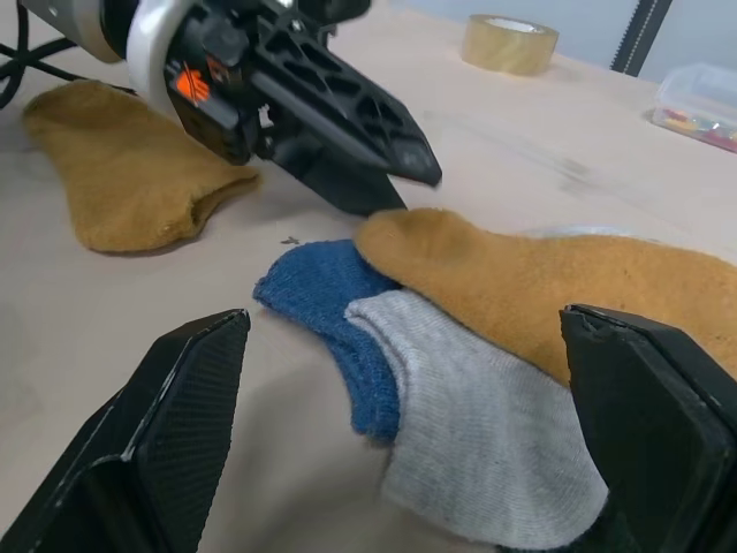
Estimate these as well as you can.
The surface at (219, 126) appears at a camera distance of 16.5cm.
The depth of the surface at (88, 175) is 22.4cm.
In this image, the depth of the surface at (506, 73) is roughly 51.6cm.
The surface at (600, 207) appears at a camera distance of 28.1cm.
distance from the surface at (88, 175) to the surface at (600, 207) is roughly 29.1cm
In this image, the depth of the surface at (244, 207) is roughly 22.8cm.
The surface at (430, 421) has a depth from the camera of 11.6cm.
